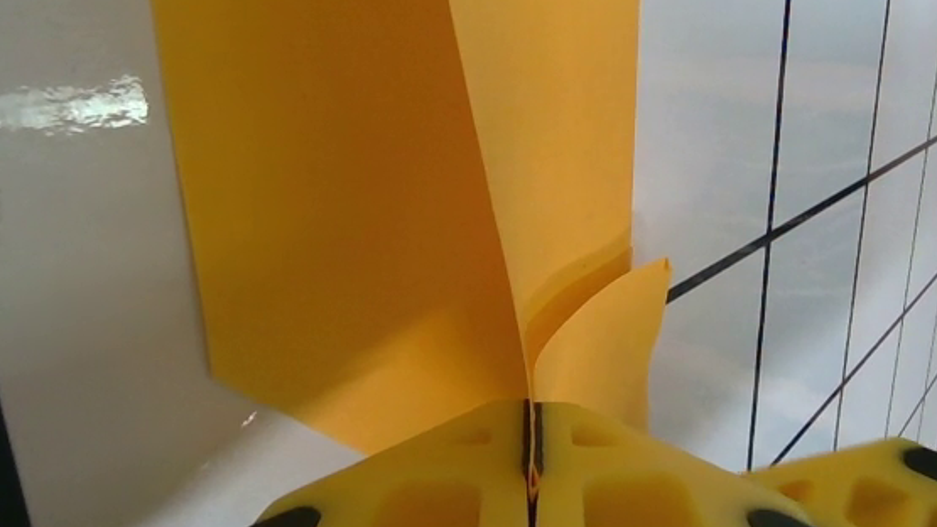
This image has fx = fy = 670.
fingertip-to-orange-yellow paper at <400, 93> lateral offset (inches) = left: 0.8
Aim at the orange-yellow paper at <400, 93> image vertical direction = up
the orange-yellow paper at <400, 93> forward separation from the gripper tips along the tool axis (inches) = 1.1
